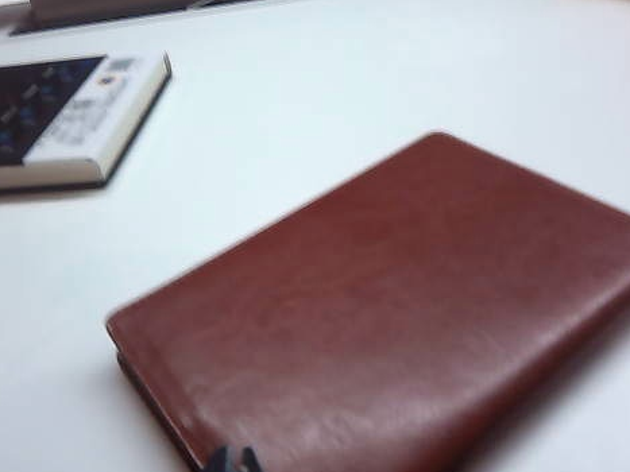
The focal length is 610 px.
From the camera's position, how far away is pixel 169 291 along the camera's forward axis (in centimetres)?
28.2

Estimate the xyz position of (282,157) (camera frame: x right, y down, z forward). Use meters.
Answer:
(-0.021, -0.052, 0.404)

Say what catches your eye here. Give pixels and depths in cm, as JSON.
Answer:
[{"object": "red book", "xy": [401, 320], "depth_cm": 25.3}]

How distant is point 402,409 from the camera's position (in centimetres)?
22.2

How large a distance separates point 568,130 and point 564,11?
0.20 m

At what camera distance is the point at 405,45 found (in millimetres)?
517

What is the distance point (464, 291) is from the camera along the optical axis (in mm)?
261

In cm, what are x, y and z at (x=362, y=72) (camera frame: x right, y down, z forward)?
(3.8, -13.1, 48.9)

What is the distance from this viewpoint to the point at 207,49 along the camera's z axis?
0.57 m

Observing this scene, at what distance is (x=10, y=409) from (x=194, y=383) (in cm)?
9.4

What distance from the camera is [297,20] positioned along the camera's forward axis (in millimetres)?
595

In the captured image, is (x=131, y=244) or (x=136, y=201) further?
(x=136, y=201)

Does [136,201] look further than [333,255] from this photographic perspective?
Yes

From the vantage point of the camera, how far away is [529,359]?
0.23 m

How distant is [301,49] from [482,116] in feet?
0.65

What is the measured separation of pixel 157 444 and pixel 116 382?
0.135 ft

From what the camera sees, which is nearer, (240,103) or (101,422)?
(101,422)

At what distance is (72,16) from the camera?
27.97 inches
